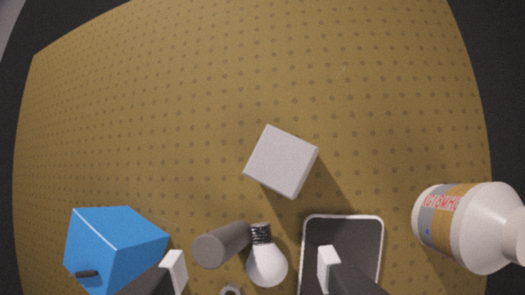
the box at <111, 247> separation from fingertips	122 millimeters
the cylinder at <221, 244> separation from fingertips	42 millimeters
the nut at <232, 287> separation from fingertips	119 millimeters
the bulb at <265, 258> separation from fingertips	78 millimeters
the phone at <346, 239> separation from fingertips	112 millimeters
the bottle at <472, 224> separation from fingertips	123 millimeters
